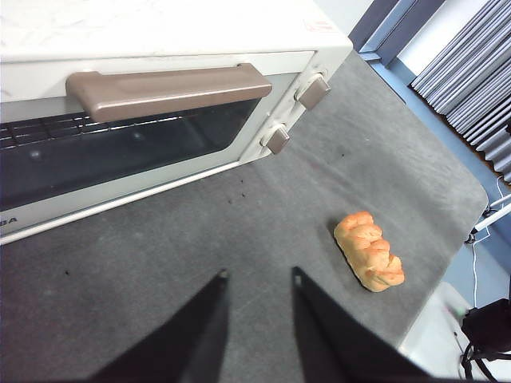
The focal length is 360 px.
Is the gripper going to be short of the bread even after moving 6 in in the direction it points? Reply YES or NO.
YES.
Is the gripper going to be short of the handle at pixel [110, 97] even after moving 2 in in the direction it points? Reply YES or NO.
YES.
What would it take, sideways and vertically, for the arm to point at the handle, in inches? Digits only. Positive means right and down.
-3.1, -2.0
